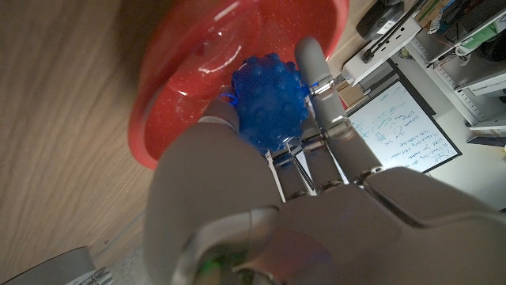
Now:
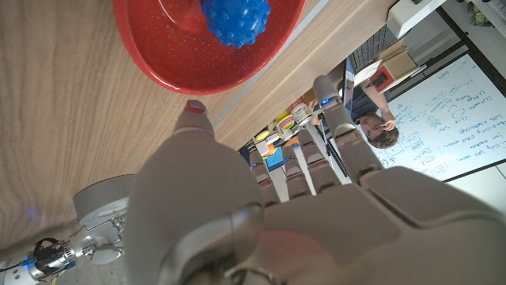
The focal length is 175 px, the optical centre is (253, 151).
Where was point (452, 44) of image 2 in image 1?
[388, 73]
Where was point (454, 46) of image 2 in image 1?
[389, 74]
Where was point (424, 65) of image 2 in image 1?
[369, 89]
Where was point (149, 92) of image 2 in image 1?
[86, 182]
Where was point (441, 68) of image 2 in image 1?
[381, 92]
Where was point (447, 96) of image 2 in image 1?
[388, 115]
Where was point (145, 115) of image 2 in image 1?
[84, 201]
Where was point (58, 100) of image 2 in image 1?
out of view
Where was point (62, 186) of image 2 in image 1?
out of view
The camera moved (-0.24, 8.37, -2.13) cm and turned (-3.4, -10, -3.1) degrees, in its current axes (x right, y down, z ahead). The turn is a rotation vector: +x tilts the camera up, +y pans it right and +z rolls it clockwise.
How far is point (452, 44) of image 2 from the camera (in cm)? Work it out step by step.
Same point in image 1: (388, 73)
Lens distortion: small, but non-square pixels can throw off triangulation
Depth ≈ 140.5 cm
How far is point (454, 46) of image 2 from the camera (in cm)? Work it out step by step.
Same point in image 1: (389, 74)
Lens distortion: small, but non-square pixels can throw off triangulation
Depth ≈ 139.8 cm
